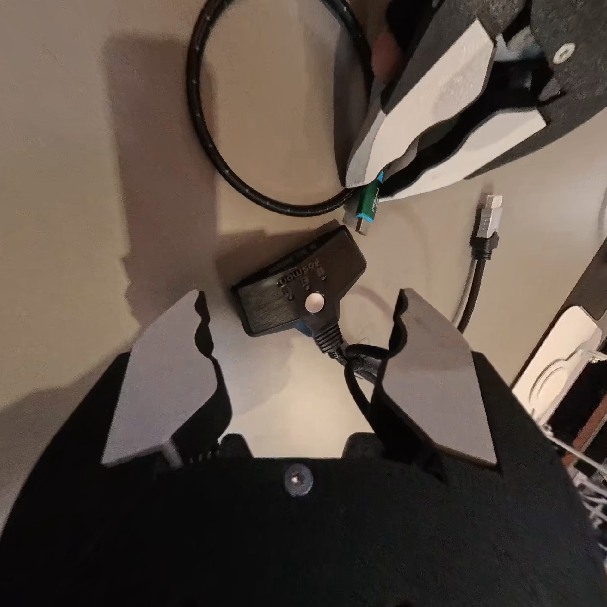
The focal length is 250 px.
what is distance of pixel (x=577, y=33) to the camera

around 9 cm

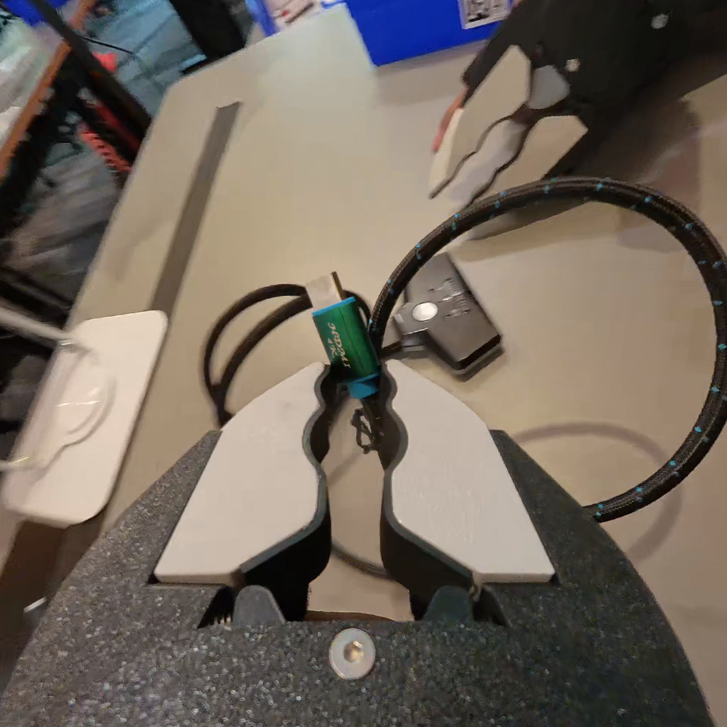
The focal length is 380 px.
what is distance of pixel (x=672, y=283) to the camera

around 24 cm

